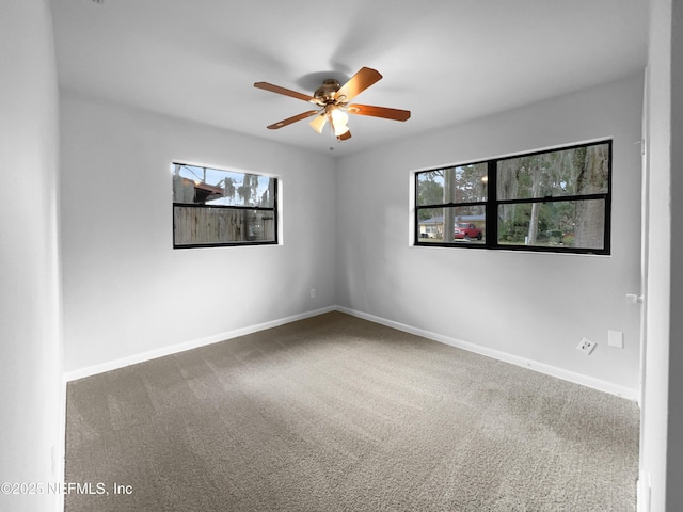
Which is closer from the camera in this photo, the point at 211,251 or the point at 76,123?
the point at 76,123

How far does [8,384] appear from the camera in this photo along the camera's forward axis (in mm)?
582

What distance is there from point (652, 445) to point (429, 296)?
296 cm

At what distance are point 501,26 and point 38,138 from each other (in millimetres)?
2352

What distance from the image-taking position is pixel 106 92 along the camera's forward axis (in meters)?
2.75

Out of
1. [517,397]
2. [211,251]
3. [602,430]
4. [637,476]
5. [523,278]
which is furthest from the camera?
[211,251]

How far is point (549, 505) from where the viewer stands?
5.19ft

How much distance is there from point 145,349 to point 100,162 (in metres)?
1.84

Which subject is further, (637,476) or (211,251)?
(211,251)

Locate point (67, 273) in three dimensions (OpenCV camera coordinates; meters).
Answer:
(-2.37, 0.15, 2.79)

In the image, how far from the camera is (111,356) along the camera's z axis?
10.0ft

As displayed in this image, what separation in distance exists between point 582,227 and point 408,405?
2147mm

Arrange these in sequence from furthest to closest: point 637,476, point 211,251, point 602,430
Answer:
1. point 211,251
2. point 602,430
3. point 637,476

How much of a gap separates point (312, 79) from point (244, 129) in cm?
150

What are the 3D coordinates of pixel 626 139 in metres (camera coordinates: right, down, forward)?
(2.19, -0.90, 2.48)

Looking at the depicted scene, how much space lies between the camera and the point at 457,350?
11.6 ft

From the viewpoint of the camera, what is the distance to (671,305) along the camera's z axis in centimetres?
56

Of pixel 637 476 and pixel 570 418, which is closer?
pixel 637 476

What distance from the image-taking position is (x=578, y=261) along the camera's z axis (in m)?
2.76

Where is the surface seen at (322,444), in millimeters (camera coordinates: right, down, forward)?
(-116, 1172, 2008)

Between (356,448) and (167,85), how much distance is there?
3.06 meters

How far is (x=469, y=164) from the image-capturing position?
356 cm

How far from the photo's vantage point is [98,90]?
8.89 ft
